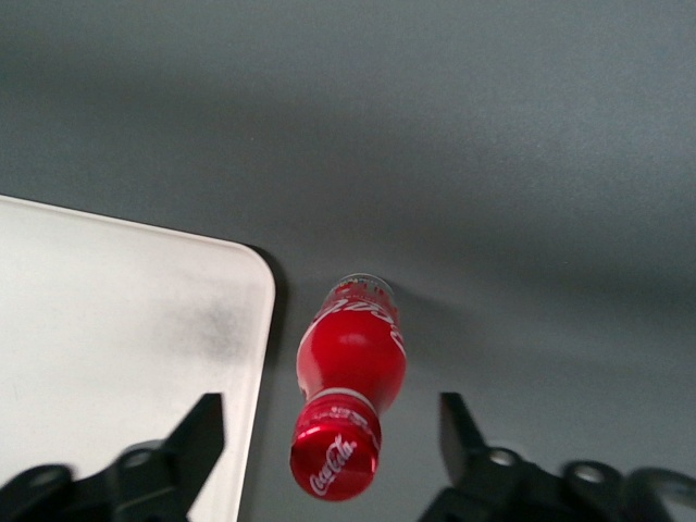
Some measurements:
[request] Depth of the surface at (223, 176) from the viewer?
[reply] 29.1 cm
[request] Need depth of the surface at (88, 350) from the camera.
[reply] 31.0 cm
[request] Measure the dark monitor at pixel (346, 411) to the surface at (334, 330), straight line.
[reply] The camera can't see the dark monitor from here.
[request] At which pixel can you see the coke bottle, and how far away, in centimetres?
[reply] (348, 397), 13.0 cm
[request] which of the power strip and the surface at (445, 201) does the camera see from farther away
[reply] This image doesn't seem to have a power strip in it.
